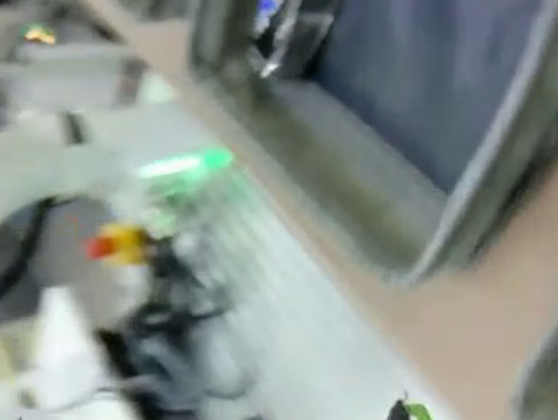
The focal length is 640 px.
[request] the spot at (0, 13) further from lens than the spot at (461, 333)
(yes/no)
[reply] yes
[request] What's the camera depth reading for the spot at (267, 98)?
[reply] roughly 54.4 centimetres
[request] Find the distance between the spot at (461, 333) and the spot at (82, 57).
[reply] roughly 237.5 centimetres
